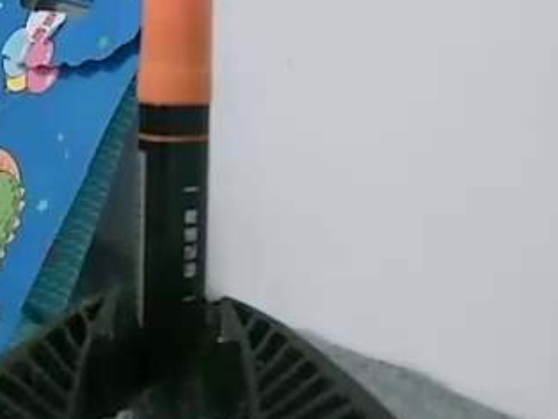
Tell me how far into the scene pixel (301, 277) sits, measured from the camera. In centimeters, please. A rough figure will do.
About 52 cm
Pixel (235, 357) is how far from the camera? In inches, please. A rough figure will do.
About 5 in
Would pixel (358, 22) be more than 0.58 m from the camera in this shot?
No
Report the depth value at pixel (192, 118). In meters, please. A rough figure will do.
About 0.11 m
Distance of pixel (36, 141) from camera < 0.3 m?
No
